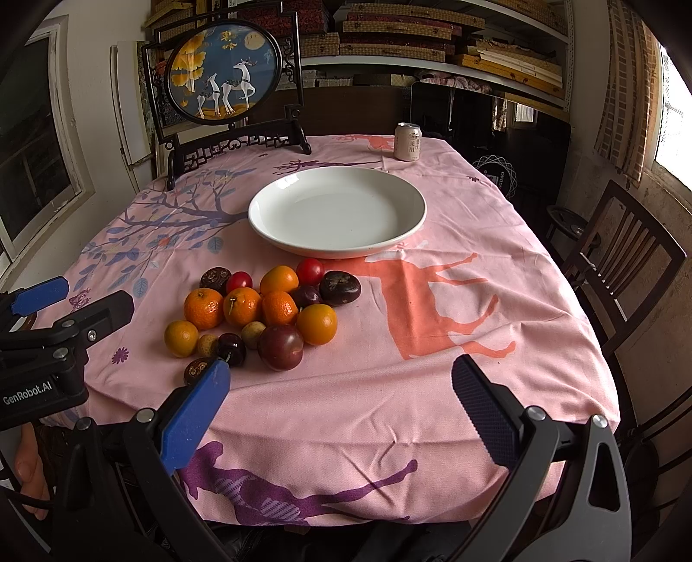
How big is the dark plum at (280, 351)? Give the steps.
Physical span ≈ 3.8 cm
Endpoints: (280, 324), (280, 371)
Span in the image = 371 − 324 = 47 px
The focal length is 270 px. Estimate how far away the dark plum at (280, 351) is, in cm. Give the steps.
Depth = focal length × physical span ÷ span in the image = 270 × 3.8 ÷ 47 = 21.8 cm
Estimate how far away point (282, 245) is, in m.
0.292
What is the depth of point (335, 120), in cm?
115.8
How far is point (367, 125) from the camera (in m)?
1.159
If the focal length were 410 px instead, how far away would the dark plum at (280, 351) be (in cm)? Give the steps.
Depth = focal length × physical span ÷ span in the image = 410 × 3.8 ÷ 47 = 33.1 cm
